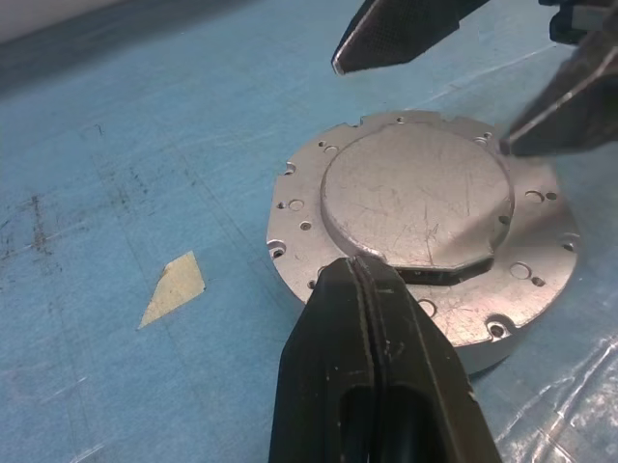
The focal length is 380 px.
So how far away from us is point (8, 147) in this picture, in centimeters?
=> 26.7 cm
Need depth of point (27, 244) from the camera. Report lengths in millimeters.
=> 193 mm
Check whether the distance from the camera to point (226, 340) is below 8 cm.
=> No
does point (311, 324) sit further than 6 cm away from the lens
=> Yes
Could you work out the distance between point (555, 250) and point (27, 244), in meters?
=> 0.233 m
